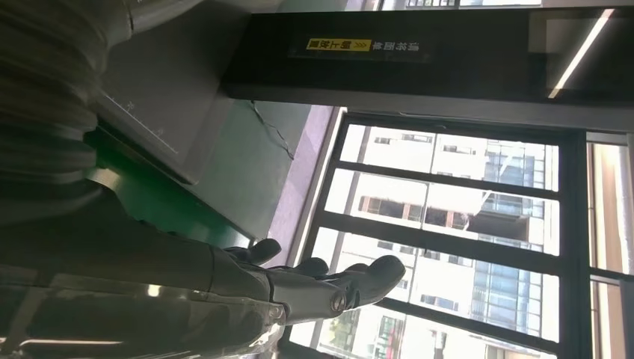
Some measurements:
[request] I need to know: is the spot at pixel (438, 261) over 100 cm from the camera? (Y/N)
[reply] Y
[request] I'd like the distance from the camera to the spot at pixel (593, 333).
[reply] 201 cm
[request] I want to know how far the spot at pixel (559, 241) is from the spot at pixel (482, 260).
[reply] 53 cm
[request] Can you tell me whether the spot at pixel (149, 122) or the spot at pixel (559, 241) is closer to the camera?
[reply] the spot at pixel (149, 122)
